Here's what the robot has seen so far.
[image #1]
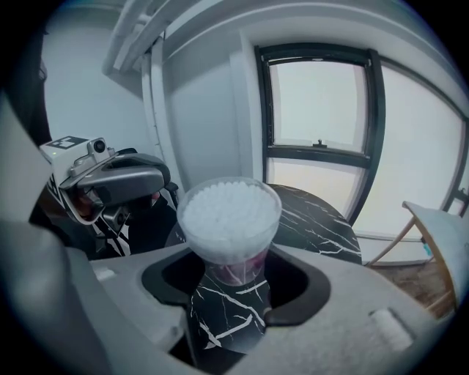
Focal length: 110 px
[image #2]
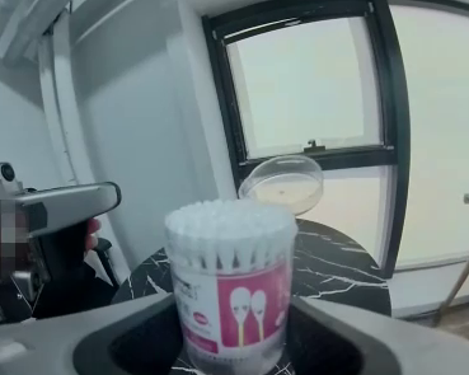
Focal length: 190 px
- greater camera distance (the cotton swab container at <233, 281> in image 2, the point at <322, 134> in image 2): point at <322, 134> in image 2
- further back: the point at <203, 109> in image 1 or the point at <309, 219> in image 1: point at <203, 109> in image 1
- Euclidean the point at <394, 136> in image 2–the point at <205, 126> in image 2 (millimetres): 943
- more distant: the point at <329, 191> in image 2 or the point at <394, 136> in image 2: point at <329, 191> in image 2
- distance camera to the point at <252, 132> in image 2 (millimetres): 1105
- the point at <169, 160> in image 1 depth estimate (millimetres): 808
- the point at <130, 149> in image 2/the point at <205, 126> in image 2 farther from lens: point at <130, 149> in image 2
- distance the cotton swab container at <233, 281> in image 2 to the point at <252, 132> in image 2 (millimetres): 1109
